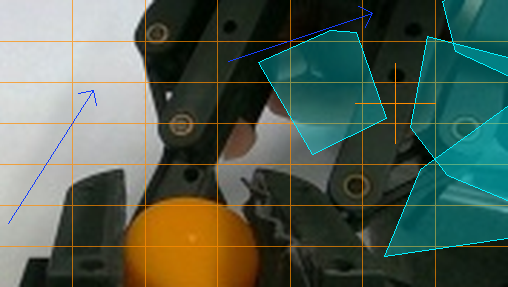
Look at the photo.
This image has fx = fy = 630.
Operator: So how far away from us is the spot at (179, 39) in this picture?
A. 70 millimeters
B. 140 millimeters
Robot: B
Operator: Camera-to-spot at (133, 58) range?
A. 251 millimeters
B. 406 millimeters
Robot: B
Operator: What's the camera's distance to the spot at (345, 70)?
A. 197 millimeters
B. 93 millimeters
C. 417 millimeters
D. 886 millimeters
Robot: A
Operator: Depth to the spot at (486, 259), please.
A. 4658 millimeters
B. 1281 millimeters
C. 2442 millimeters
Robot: B
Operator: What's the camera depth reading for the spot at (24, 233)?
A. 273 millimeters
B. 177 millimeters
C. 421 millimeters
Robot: A
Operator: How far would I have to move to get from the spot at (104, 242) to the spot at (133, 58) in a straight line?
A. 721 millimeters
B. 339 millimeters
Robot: B
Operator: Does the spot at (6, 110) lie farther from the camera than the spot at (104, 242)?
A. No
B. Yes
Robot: B
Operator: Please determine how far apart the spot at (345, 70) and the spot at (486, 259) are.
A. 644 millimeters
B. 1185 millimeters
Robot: B
